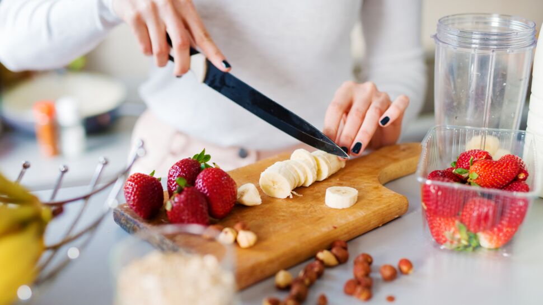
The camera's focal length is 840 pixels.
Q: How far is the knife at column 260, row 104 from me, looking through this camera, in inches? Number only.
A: 33.0
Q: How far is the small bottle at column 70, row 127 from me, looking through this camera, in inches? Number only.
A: 57.4
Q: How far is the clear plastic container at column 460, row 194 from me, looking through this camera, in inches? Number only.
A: 27.1
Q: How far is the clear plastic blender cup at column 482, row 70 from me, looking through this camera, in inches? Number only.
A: 32.8
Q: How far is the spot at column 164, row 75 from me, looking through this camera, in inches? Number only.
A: 39.1
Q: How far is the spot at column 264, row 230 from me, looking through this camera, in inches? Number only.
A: 28.8
